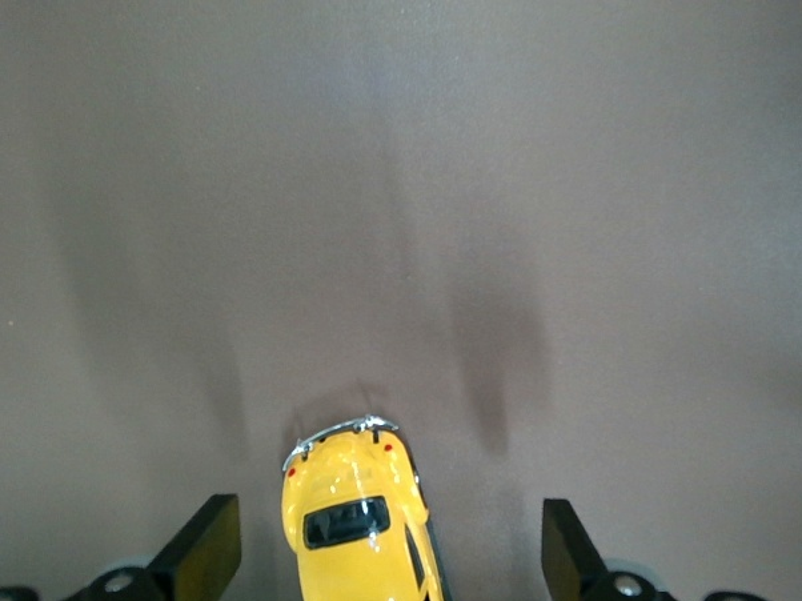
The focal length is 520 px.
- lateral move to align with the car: left 1.0cm
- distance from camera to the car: 14.9cm
